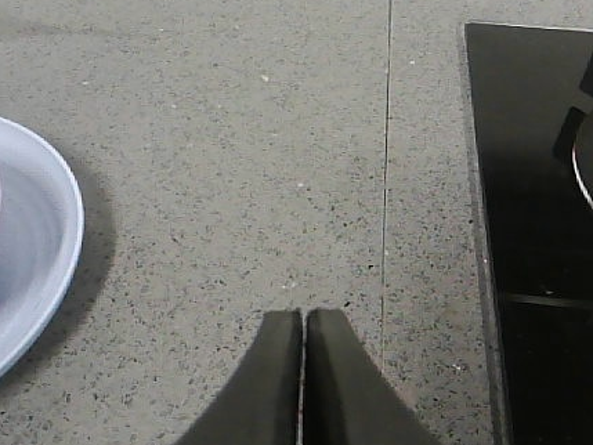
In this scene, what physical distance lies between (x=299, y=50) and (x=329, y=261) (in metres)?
0.21

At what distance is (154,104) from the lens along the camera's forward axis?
0.48 meters

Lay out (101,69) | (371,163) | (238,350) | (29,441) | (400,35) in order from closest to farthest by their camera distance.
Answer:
1. (29,441)
2. (238,350)
3. (371,163)
4. (101,69)
5. (400,35)

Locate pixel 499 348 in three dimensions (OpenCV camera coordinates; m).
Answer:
(0.103, 0.064, 0.352)

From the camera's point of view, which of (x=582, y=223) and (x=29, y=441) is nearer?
(x=29, y=441)

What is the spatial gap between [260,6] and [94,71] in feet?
0.50

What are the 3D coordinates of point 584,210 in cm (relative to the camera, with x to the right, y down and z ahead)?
(17.4, -0.7, 41.4)

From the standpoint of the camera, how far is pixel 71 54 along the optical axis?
51.5 centimetres

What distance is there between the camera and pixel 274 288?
0.38 metres

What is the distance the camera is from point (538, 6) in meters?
0.57

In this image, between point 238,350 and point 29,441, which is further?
point 238,350

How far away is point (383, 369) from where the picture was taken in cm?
34.4

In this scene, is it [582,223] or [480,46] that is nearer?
[582,223]

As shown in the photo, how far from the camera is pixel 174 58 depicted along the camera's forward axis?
51.4cm

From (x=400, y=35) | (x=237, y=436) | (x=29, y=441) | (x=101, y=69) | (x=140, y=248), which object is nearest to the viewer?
(x=237, y=436)

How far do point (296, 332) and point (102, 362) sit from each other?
26.1 cm

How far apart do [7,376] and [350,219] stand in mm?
200

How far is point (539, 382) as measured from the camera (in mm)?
339

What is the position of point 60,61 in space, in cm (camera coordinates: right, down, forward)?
(-17.6, -12.0, 51.0)

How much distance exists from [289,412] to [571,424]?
0.28 m

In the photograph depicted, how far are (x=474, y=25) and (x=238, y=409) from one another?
0.52 m

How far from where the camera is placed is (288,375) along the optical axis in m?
0.09

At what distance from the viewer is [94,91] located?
0.49m
